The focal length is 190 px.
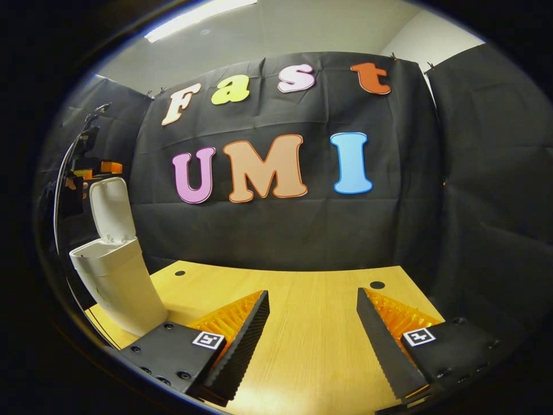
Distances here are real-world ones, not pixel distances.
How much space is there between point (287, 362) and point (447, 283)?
0.88 metres

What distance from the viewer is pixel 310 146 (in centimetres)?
76.6

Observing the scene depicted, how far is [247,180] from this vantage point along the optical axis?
2.758 feet

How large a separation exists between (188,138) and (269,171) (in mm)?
549

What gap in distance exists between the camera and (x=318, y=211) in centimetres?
77.0

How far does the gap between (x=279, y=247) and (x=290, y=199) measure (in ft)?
0.79

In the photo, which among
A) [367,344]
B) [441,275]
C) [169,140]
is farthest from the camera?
[169,140]

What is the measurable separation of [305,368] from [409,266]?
749mm

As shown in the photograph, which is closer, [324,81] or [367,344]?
[367,344]

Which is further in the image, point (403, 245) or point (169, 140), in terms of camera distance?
point (169, 140)

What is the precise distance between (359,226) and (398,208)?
0.661ft

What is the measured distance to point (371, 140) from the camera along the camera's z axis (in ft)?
2.32

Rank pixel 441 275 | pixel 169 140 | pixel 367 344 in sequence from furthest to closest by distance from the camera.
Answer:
pixel 169 140
pixel 441 275
pixel 367 344

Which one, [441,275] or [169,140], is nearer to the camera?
[441,275]

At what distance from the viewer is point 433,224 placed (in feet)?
2.15

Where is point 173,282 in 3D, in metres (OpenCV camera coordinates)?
(-0.425, 0.317, 0.619)

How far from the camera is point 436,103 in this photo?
596 millimetres

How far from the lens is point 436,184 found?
0.65 metres

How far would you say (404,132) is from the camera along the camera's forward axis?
0.66m

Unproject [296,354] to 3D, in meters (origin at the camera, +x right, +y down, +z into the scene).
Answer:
(0.025, 0.325, 0.264)

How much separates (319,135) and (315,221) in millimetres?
425

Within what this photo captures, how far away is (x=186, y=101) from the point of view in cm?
94.6

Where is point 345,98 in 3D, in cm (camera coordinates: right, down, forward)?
(29.7, -59.8, 72.5)
